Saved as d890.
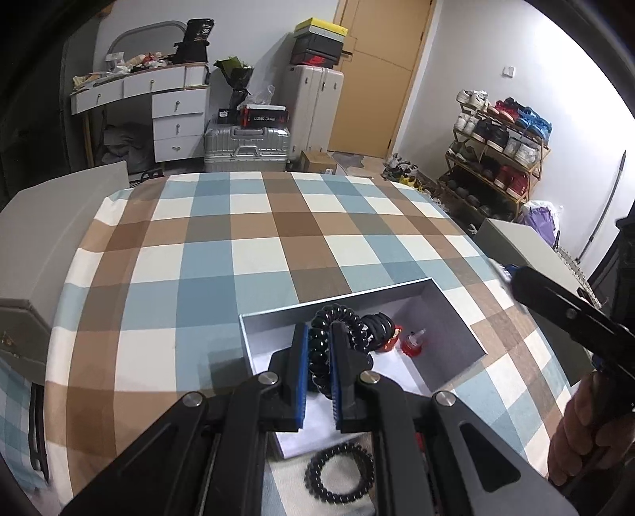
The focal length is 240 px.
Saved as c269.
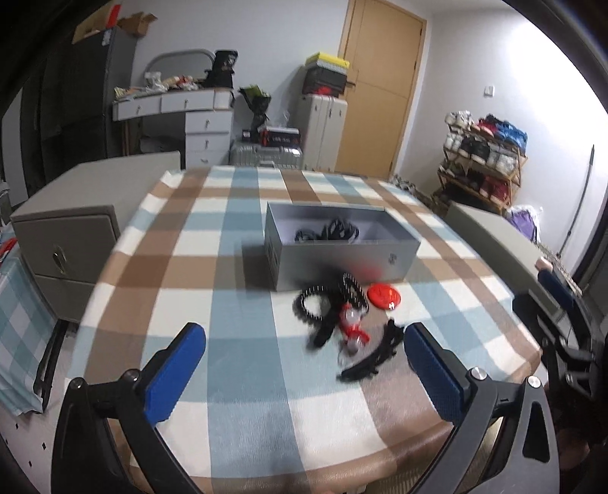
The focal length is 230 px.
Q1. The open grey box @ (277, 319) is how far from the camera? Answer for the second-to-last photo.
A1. about 17 centimetres

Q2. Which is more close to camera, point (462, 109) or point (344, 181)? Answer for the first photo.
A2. point (344, 181)

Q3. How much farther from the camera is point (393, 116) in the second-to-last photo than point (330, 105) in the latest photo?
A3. 53 centimetres

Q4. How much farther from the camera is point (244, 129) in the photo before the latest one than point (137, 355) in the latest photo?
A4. 93 centimetres

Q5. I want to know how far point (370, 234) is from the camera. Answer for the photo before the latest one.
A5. about 37 centimetres

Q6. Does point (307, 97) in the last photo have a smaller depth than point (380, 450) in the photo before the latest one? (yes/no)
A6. no

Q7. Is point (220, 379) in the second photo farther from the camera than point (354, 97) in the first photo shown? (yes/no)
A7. no

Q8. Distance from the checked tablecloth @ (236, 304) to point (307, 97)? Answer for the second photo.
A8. about 179 centimetres

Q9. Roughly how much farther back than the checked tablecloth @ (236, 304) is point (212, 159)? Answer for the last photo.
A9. about 130 centimetres

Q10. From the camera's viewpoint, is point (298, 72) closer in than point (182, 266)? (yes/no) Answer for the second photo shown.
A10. no

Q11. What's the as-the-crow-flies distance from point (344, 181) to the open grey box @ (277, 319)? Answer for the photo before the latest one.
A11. about 42 centimetres

